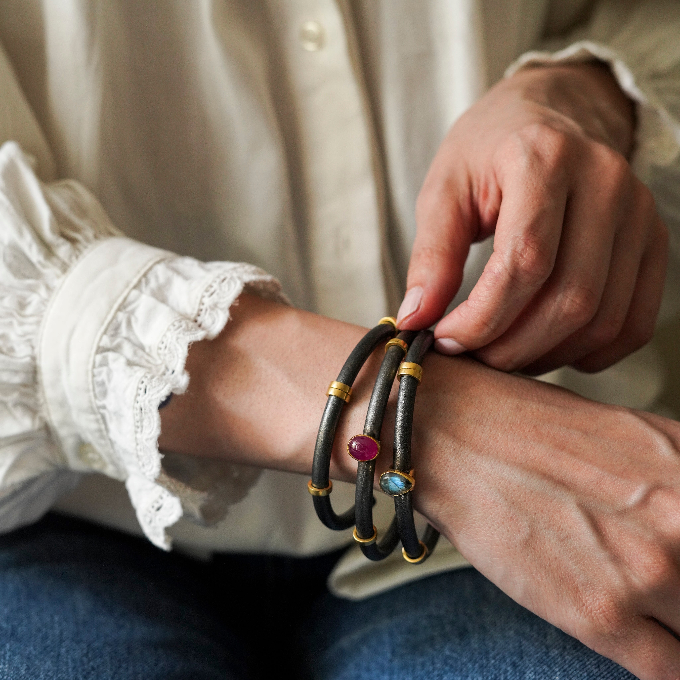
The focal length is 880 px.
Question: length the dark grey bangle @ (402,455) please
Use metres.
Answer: 0.066 m.

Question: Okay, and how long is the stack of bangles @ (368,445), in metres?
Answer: 0.070 m.

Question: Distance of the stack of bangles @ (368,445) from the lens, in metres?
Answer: 0.250 m.

